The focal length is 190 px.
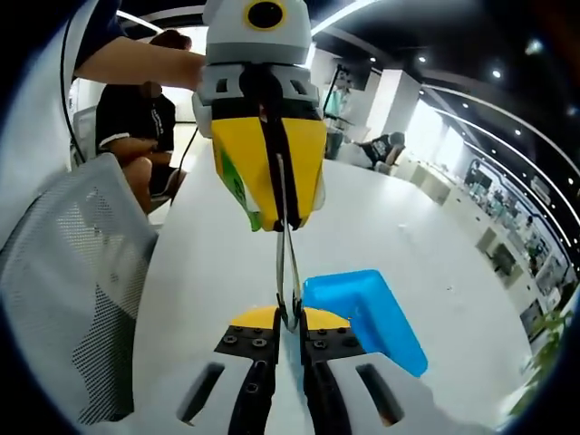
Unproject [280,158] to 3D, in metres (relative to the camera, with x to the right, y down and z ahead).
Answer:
(-0.005, -0.030, 0.088)

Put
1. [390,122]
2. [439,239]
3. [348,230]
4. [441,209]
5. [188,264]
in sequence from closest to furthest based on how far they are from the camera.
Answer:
1. [188,264]
2. [348,230]
3. [439,239]
4. [441,209]
5. [390,122]

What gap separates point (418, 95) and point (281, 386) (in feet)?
16.109

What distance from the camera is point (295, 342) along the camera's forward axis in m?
0.195

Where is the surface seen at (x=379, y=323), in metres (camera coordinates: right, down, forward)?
(0.124, 0.142, 0.223)

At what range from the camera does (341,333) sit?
0.078 m

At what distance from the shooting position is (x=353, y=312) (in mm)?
243

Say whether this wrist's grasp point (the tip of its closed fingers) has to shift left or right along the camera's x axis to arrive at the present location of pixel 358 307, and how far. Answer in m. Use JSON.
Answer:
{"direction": "right", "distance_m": 0.095}

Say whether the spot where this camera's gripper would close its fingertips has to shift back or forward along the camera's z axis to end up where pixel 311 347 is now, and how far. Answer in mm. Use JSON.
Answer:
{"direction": "back", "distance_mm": 55}

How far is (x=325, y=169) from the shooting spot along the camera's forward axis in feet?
2.269

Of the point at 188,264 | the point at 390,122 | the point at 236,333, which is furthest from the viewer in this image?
the point at 390,122

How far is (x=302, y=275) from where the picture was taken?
11.00 inches

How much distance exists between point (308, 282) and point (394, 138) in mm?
2326

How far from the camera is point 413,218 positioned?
0.579m

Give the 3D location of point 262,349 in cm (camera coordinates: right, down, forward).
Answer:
(-1.2, 5.3, 6.7)

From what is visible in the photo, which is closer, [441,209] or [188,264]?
[188,264]

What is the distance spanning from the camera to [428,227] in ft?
1.850

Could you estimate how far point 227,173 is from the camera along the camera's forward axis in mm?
85

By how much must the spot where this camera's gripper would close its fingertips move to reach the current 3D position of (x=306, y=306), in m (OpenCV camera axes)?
(0.014, 0.033, 0.075)

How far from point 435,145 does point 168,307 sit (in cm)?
572.7

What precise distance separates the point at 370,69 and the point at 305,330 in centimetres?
197.3

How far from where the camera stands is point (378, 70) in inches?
118.51

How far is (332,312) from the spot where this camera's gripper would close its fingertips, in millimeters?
136

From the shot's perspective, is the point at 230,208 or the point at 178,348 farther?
the point at 230,208

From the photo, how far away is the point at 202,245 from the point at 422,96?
5.340m

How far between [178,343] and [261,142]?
211mm

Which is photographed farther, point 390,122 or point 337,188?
point 390,122
